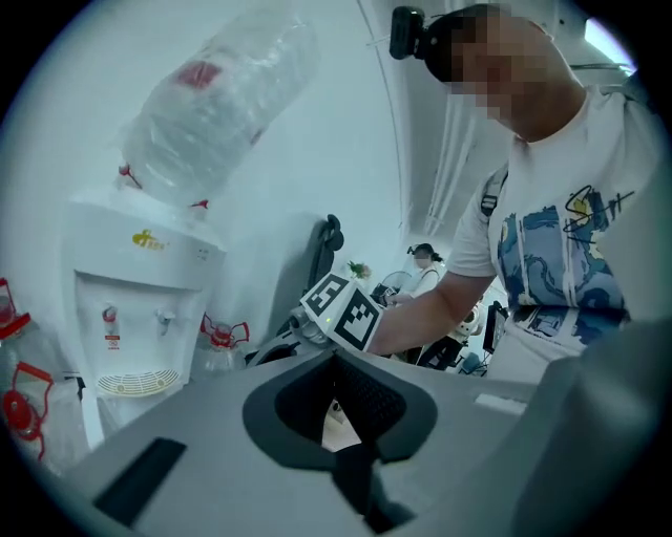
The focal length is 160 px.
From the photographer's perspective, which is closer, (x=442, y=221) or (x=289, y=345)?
(x=289, y=345)

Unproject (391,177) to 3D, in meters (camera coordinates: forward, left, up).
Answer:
(1.491, -0.576, 0.962)

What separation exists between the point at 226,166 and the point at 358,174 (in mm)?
983

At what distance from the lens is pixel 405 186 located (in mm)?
1937

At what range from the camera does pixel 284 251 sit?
827mm

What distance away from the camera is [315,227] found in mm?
949

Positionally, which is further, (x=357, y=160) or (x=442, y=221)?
(x=442, y=221)

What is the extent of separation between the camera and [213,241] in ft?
0.899

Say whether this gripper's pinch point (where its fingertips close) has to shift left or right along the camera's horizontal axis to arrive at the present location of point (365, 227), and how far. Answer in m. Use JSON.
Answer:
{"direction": "right", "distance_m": 0.289}

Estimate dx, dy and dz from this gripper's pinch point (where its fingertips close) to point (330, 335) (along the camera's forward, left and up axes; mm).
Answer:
(29, 14, -8)

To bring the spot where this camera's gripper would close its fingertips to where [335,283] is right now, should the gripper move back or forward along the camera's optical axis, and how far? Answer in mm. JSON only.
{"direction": "forward", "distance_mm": 76}

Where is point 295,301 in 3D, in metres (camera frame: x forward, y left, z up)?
(1.129, 0.300, -0.242)

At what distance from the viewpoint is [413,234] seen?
374.8 centimetres

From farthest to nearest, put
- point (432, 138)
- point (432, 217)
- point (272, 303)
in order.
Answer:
point (432, 217) → point (432, 138) → point (272, 303)

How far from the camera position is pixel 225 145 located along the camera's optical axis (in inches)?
9.00

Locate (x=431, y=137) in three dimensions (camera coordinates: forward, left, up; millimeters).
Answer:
(1480, -1190, 1652)

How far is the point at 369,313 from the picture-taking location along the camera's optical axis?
6.68 inches

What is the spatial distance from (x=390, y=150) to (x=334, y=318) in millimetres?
1607

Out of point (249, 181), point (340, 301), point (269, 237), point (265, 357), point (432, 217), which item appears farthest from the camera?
point (432, 217)

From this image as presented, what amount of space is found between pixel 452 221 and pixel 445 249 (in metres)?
0.741

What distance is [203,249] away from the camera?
243 millimetres

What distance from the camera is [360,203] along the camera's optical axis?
4.165 ft

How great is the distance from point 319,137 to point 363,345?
0.870 meters

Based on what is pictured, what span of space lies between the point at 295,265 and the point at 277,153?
618 millimetres

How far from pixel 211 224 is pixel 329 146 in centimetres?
68.1

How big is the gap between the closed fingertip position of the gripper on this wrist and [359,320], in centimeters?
5.3

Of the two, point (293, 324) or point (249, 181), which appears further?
point (249, 181)
